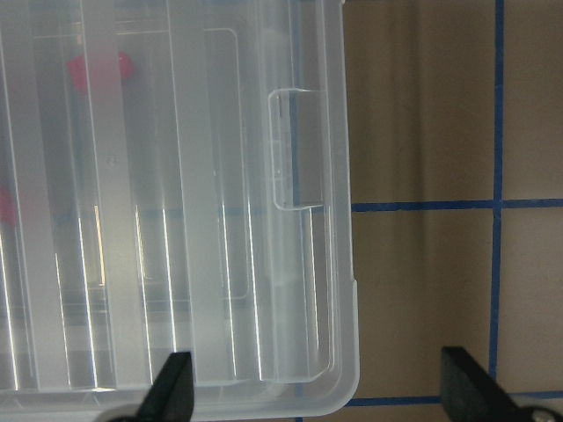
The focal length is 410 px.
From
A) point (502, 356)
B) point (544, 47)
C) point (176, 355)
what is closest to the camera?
point (176, 355)

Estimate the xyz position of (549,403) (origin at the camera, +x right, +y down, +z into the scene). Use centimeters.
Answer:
(33.2, 24.0, 50.6)

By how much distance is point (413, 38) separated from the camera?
18.31 inches

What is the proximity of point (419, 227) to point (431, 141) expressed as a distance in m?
0.102

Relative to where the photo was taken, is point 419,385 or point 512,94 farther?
point 419,385

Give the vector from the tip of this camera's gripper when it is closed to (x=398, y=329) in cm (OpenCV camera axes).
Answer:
(13.0, 8.7, 34.0)

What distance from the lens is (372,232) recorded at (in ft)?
1.600

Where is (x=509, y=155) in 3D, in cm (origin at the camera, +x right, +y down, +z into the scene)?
(26.6, -6.6, 47.9)

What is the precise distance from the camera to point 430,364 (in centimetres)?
50.6

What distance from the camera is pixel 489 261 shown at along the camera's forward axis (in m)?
0.492

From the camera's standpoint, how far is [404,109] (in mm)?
473

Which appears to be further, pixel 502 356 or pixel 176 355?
pixel 502 356

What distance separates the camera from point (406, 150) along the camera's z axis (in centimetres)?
47.8

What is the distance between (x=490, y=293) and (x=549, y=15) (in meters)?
0.330

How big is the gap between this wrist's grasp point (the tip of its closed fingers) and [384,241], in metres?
0.347

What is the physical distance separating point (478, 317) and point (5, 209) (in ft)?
1.682

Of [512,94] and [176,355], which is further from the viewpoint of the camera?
[512,94]

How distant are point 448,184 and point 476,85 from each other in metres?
0.117

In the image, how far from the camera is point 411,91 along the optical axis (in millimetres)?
471

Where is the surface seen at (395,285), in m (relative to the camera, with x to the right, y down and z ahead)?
(0.135, 0.090, 0.495)

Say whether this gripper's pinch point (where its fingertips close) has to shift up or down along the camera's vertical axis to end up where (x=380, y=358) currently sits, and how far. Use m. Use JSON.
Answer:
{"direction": "down", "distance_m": 0.124}

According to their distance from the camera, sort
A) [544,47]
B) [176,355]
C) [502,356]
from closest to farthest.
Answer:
[176,355] < [544,47] < [502,356]

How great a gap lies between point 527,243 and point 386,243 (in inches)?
6.68

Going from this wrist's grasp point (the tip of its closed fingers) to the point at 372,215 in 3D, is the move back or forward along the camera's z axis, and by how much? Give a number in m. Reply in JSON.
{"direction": "forward", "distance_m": 0.326}

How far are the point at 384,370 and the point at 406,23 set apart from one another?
1.356ft

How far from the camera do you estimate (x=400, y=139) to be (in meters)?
0.477

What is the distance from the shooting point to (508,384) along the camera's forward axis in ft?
1.672
